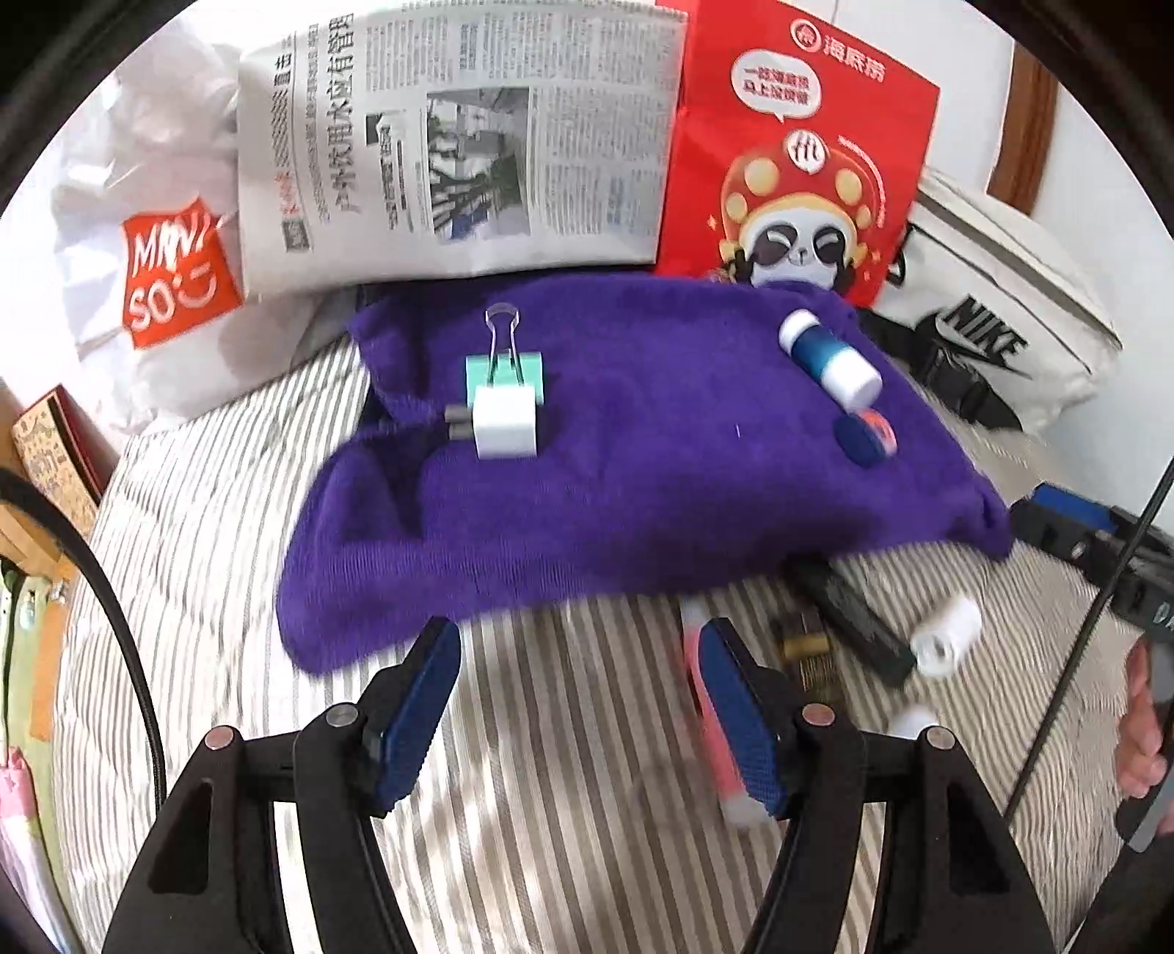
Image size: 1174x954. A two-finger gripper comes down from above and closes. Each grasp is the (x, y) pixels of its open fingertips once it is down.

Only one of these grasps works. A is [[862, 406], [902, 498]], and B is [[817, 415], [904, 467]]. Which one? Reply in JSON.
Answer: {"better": "B", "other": "blocked"}

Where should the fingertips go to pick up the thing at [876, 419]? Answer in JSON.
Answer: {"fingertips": [[821, 412], [900, 473]]}

